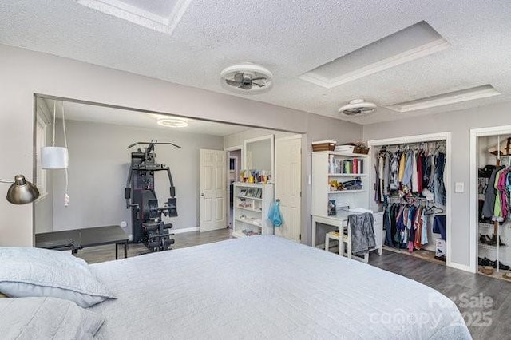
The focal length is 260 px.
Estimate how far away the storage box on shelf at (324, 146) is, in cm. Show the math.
Edge pixels: (311, 145), (336, 144)
Actual size ≈ 37.4 cm
Apparent size = √((336 - 311)² + (145 - 144)²) = 25 px
Depth = focal length × actual size / apparent size = 260 × 37.4 / 25 = 389.0 cm
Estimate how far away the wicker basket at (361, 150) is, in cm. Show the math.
Edge pixels: (353, 149), (369, 150)
Actual size ≈ 26.1 cm
Apparent size = √((369 - 353)² + (150 - 149)²) = 16 px
Depth = focal length × actual size / apparent size = 260 × 26.1 / 16 = 424.1 cm
